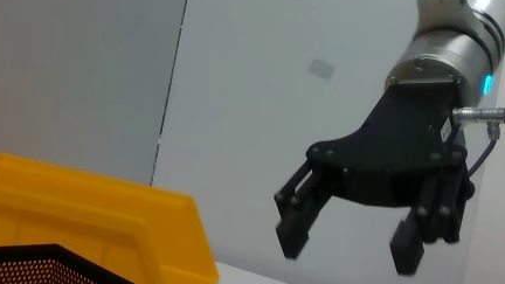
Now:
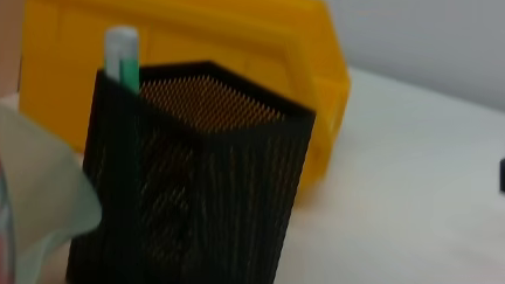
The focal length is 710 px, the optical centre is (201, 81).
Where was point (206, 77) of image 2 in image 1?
[51, 261]
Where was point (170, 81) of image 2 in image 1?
[14, 262]
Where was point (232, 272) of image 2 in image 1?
out of view
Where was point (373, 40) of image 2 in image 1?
[266, 242]
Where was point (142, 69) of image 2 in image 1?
out of view
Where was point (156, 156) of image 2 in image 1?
out of view
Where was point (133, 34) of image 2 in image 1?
out of view
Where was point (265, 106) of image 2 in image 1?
out of view
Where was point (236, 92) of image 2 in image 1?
[75, 272]
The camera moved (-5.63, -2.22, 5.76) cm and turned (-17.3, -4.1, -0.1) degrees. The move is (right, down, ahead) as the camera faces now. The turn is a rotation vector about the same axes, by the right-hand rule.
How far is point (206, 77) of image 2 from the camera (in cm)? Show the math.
In image 1: (51, 261)
Lens distortion: small
Corrected for the turn = (51, 261) rotated by (17.3, 4.1, 0.1) degrees = (107, 42)
Parallax in x = 107 - 206 = -99 px
Pixels from centre = 107 - 201 = -94 px
Depth = (focal length * move right - pixels from centre * move ahead) / parallax = (710 * (-5.63) - (-94) * 5.76) / (-99) = (-3997.3 - (-541.44)) / (-99) = -3455.86 / (-99) = 34.9 cm
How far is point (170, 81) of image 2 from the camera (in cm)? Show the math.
In image 1: (14, 262)
Lens distortion: small
Corrected for the turn = (14, 262) rotated by (17.3, 4.1, 0.1) degrees = (72, 42)
Parallax in x = 72 - 170 = -98 px
Pixels from centre = 72 - 201 = -129 px
Depth = (focal length * move right - pixels from centre * move ahead) / parallax = (710 * (-5.63) - (-129) * 5.76) / (-98) = (-3997.3 - (-743.04)) / (-98) = -3254.26 / (-98) = 33.2 cm
